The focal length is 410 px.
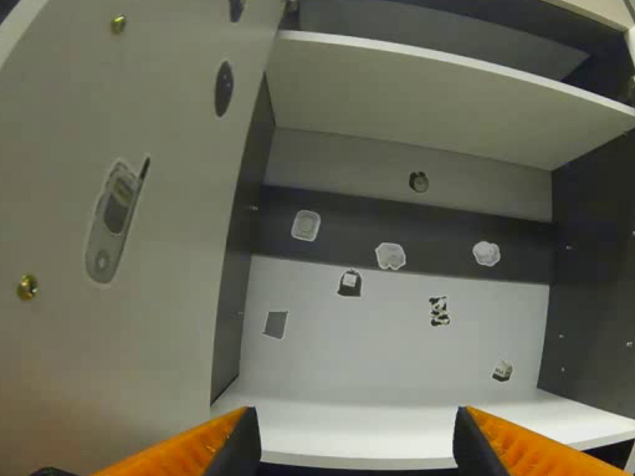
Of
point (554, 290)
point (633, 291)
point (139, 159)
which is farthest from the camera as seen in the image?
point (554, 290)

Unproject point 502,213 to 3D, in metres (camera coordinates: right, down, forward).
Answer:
(0.299, -0.046, 0.593)

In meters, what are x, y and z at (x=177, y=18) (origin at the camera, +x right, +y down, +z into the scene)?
(-0.065, -0.109, 0.144)

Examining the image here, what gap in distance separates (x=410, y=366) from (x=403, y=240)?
0.221 metres

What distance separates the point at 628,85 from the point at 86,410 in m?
0.641

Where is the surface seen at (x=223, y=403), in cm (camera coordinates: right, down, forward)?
(-11.4, 21.6, 41.7)

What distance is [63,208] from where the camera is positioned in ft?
0.334

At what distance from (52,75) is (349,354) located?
56.2 cm

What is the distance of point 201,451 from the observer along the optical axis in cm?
11.0

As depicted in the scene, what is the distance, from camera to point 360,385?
0.566 metres

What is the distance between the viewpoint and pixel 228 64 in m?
0.234

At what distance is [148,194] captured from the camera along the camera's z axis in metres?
0.162

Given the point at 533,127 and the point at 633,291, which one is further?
the point at 533,127

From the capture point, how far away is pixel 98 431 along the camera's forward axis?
0.119m

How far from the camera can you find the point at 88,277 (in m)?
0.120

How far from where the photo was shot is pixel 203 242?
251 millimetres

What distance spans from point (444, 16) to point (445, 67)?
0.174 metres

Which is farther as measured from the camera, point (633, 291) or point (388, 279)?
point (388, 279)

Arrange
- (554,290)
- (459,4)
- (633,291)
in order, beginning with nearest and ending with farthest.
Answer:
(633,291)
(459,4)
(554,290)

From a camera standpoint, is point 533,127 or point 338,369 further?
point 338,369

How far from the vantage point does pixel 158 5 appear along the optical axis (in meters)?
0.123

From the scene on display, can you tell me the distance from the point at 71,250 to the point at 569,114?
53.7cm

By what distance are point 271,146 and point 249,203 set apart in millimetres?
155
